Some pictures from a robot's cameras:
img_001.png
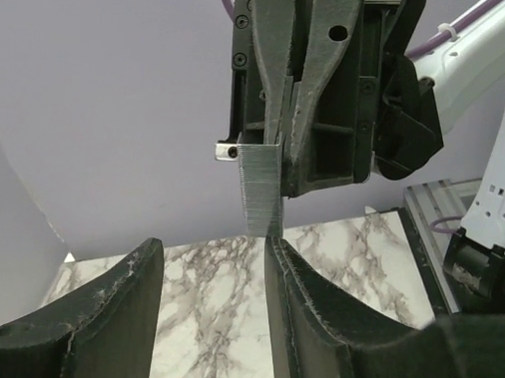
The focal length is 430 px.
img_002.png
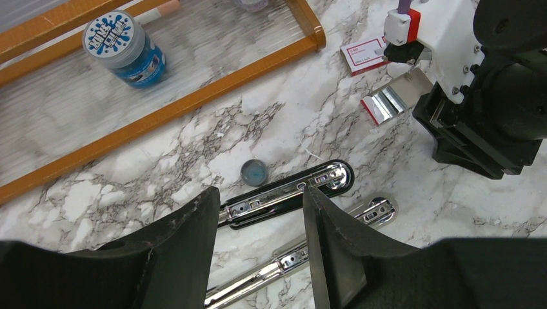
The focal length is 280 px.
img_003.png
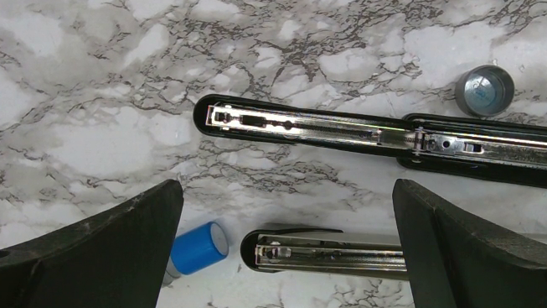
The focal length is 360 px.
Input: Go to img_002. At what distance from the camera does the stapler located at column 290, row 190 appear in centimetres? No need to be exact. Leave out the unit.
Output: 31
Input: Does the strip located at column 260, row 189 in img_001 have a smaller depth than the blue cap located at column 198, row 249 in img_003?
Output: yes
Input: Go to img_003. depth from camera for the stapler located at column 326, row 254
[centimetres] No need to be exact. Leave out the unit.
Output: 23
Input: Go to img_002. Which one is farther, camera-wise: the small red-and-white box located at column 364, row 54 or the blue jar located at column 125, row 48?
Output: small red-and-white box
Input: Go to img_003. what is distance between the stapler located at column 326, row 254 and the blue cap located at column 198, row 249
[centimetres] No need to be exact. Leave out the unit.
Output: 8
